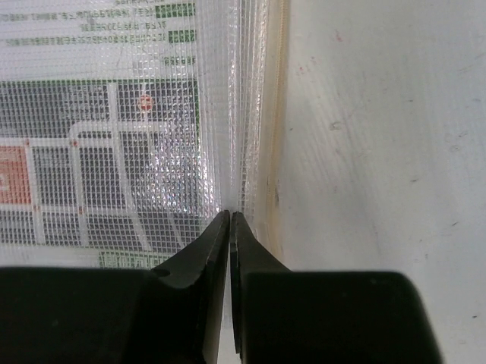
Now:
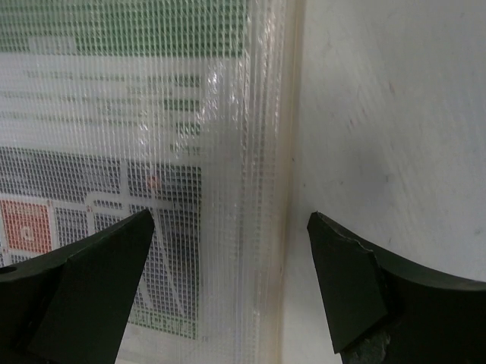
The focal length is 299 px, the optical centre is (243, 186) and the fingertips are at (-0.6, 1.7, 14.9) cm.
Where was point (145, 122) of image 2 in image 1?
[135, 35]
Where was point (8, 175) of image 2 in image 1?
out of view
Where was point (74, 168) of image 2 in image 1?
[55, 98]
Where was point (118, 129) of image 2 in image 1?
[104, 46]
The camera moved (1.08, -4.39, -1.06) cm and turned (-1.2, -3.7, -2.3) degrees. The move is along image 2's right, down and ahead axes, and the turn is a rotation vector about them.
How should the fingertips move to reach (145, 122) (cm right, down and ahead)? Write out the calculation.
Match in image 1: (135, 35)
Lens distortion: small
With the camera's turn undone = (135, 35) rotated by (1.2, 3.7, 2.3) degrees = (161, 26)
Disparity in y = 26 − 122 = -96 px
Pixels from centre = 26 − 186 = -160 px
Depth = (focal length × move down − pixels from centre × move ahead) ÷ disparity = (299 × (-4.39) − (-160) × (-1.06)) ÷ (-96) = (-1312.61 − 169.6) ÷ (-96) = -1482.21 ÷ (-96) = 15.4 cm
Right of the camera = (x − centre x) × depth ÷ focal length = (145 − 243) × 15.4 ÷ 299 = -5.0 cm
Down from the camera = (y − centre y) × depth ÷ focal length = (122 − 186) × 15.4 ÷ 299 = -3.3 cm
Offset = (right, down, depth) − fingertips = (-5.0, -3.3, 15.4) − (-0.6, 1.7, 14.9) = (-4.4, -5.0, 0.5) cm
If I closed now, would that point be between the fingertips? no
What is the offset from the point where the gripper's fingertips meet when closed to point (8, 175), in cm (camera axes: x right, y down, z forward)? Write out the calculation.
Match in image 1: out of view, so can't triangulate
Depth ≈ 18.2 cm
Right of the camera ≈ -14.5 cm
Down from the camera ≈ -0.7 cm
Offset = (right, down, depth) − fingertips = (-14.5, -0.7, 18.2) − (-0.6, 1.7, 14.9) = (-13.9, -2.4, 3.3) cm
If I closed now, would that point be between the fingertips? no
